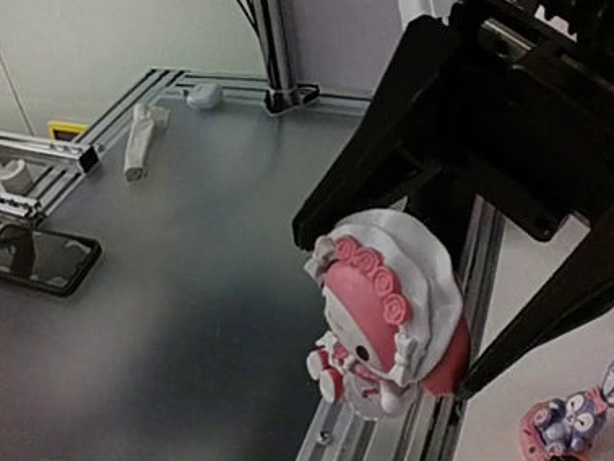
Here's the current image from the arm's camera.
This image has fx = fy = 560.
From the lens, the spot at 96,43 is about 53.4 in away.
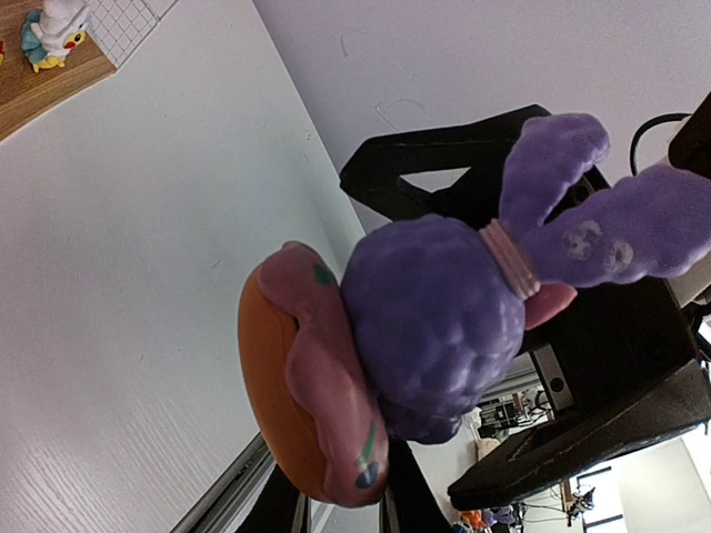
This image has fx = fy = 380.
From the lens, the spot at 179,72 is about 14.7 in away.
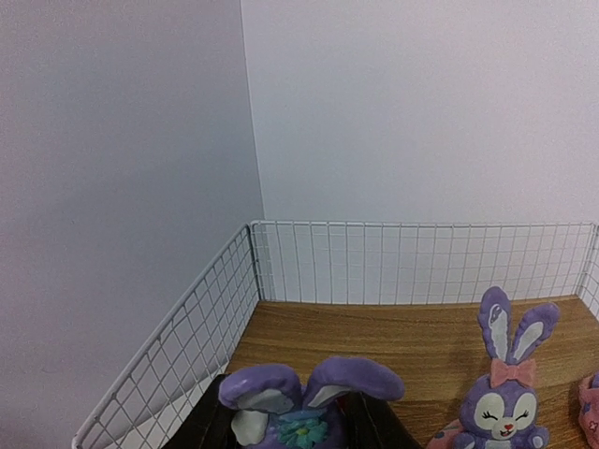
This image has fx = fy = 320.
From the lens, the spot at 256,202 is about 29.5 in away.
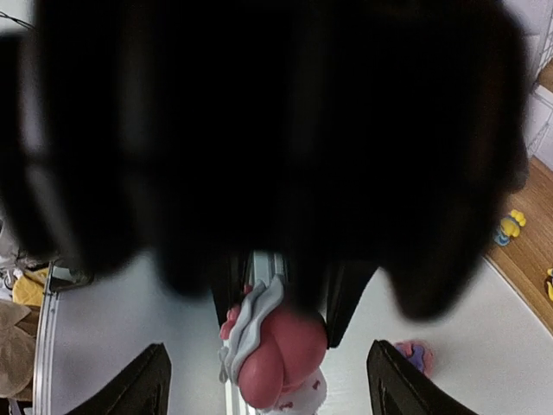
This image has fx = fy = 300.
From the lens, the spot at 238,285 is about 4.3 in away.
